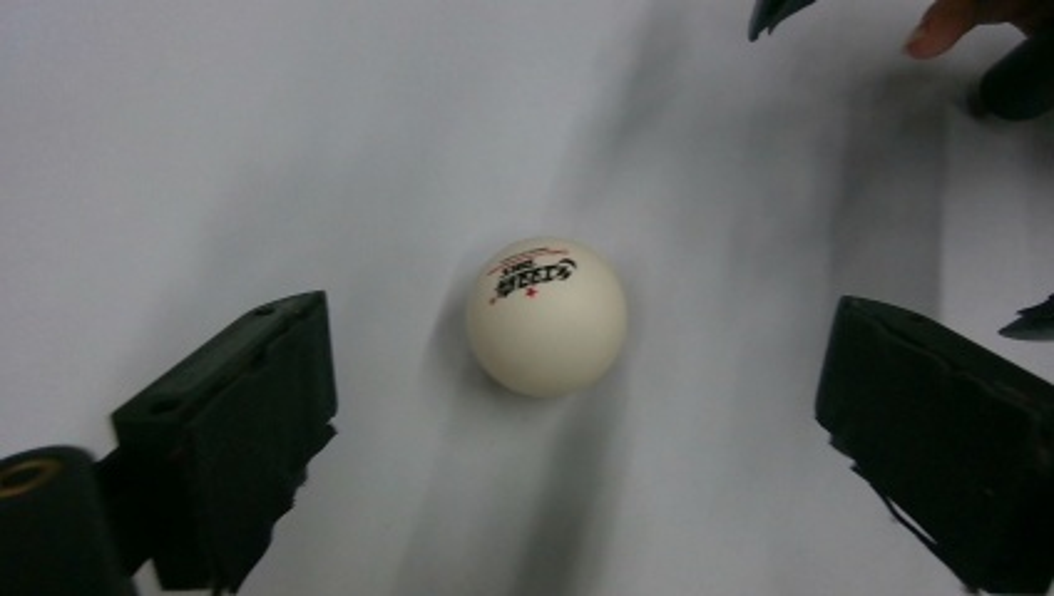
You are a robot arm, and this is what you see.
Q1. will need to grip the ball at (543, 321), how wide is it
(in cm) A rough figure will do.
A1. 4 centimeters

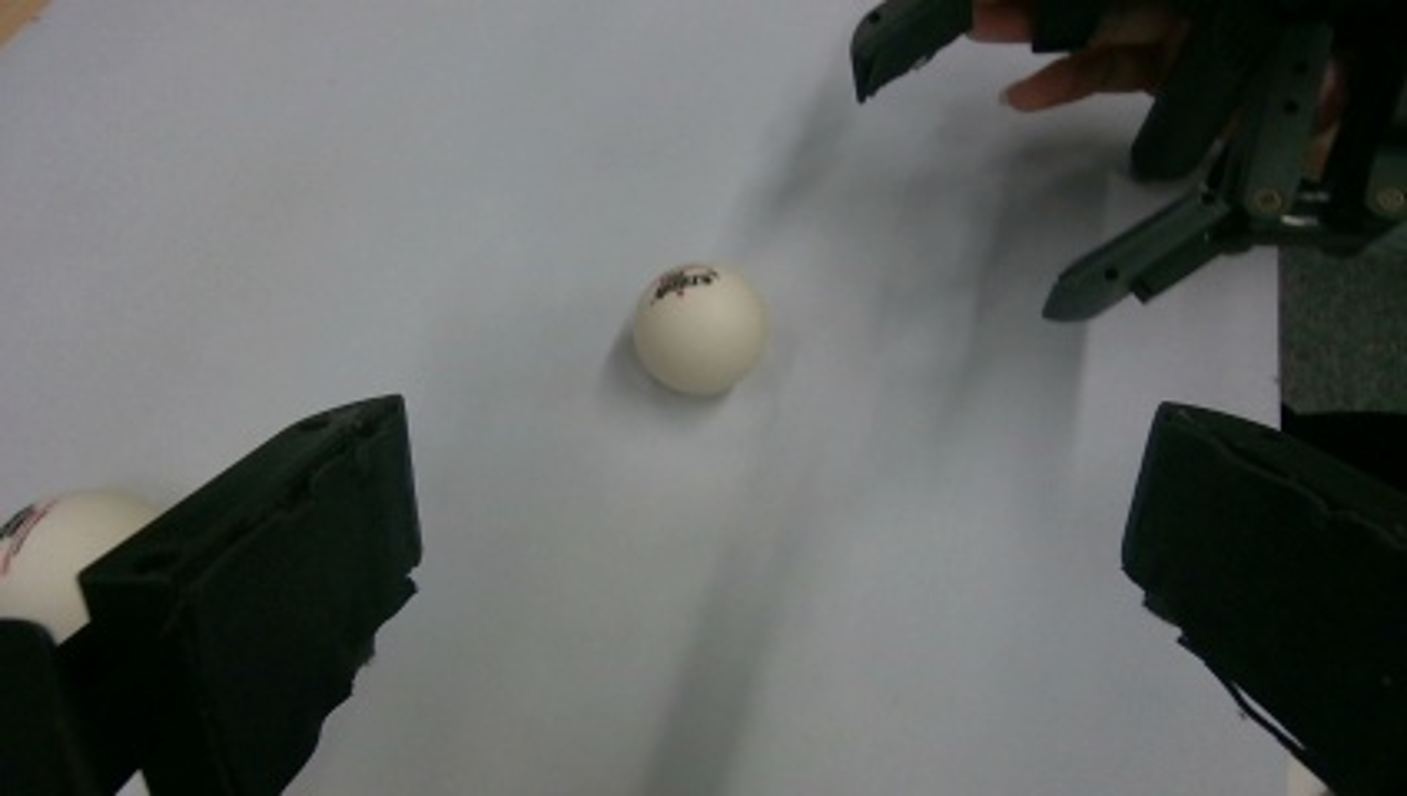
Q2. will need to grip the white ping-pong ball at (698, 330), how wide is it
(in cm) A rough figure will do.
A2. 4 centimeters

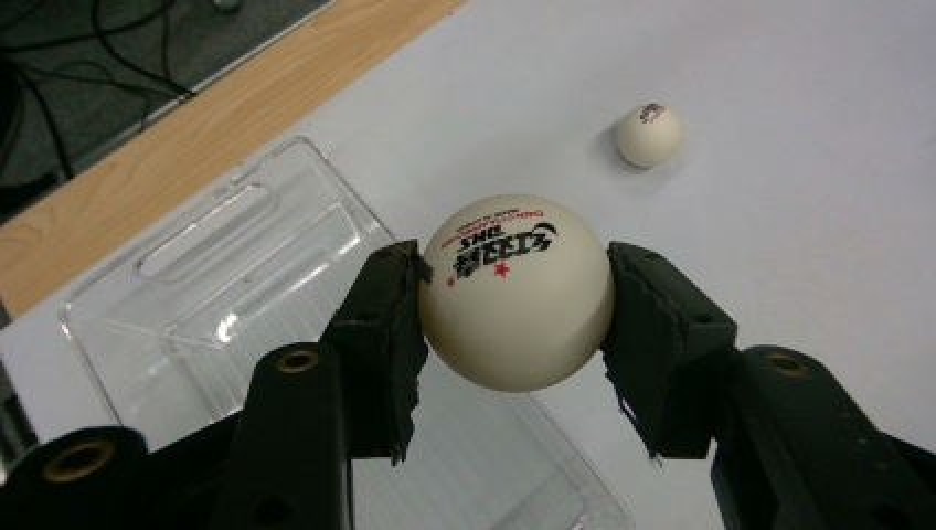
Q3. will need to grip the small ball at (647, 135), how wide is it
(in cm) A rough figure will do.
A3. 4 centimeters

